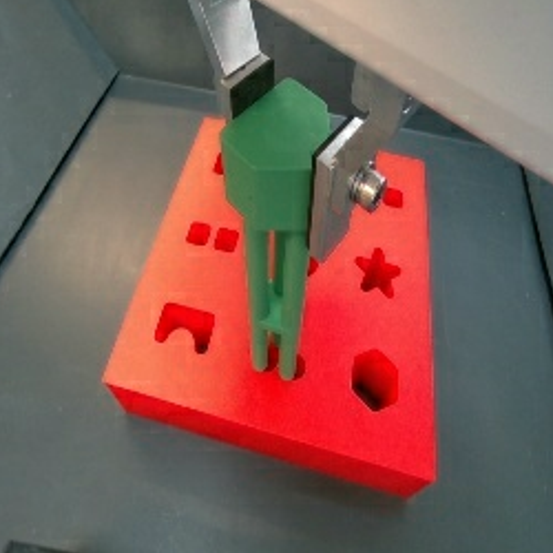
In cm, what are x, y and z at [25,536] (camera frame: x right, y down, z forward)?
(-17.5, 13.6, 23.5)

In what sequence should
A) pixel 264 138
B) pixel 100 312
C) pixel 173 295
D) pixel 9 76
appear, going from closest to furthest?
pixel 264 138
pixel 173 295
pixel 100 312
pixel 9 76

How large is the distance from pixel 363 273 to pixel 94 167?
314 mm

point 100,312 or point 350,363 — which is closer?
point 350,363

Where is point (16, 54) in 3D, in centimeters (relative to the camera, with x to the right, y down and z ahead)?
(-29.3, -18.8, 37.7)

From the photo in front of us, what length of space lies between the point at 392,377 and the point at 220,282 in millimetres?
141

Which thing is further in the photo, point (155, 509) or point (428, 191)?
point (428, 191)

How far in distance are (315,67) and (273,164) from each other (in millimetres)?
328

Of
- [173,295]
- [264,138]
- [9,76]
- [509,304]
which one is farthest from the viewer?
[9,76]

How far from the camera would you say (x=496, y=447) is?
0.907ft

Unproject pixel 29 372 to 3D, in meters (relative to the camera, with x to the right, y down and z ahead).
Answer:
(-0.209, 0.061, 0.284)

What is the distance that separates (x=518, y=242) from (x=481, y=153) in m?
0.104

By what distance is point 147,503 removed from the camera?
24.8cm

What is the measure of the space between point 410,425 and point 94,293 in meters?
0.283

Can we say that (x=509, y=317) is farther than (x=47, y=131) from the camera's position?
No

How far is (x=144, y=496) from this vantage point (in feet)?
0.819

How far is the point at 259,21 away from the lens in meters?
0.390

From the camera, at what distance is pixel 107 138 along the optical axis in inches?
16.24

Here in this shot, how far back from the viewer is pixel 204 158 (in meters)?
0.333

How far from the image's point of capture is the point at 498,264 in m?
0.355

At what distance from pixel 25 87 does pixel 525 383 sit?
55.2 cm

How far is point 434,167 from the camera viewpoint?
1.353 feet

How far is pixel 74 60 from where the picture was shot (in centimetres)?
42.4
